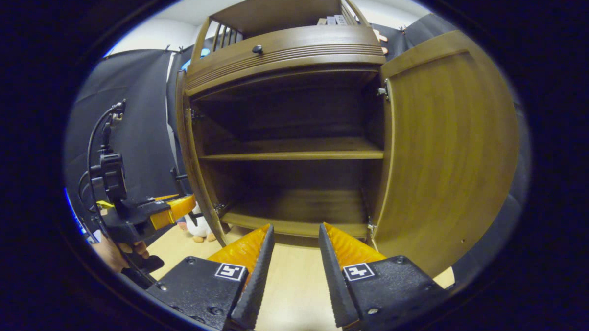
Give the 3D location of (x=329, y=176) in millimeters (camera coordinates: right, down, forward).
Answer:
(162, 60, 718)

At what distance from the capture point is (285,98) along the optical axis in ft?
1.890

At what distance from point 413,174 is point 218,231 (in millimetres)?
606

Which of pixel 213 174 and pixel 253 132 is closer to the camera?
pixel 213 174

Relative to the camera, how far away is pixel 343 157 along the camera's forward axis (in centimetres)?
32.5

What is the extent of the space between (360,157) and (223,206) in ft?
1.721

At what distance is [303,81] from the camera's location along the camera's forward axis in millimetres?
378

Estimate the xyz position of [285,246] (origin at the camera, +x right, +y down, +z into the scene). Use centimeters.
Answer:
(-3.6, 34.9, 52.6)

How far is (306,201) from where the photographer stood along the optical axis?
2.129ft

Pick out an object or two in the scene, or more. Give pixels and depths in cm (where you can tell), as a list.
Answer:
- brown wooden shoe cabinet (285, 49): 26.4 cm
- light wooden floor (294, 288)
- dark knob (258, 49): 26.2 cm

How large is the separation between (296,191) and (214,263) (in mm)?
677

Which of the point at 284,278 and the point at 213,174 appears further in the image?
the point at 213,174

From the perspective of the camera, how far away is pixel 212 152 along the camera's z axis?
0.489m

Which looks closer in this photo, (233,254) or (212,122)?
(233,254)

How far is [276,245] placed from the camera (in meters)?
0.531

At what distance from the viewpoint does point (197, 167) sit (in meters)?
0.421

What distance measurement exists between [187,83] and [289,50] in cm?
32.6

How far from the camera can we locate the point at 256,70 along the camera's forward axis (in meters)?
0.293
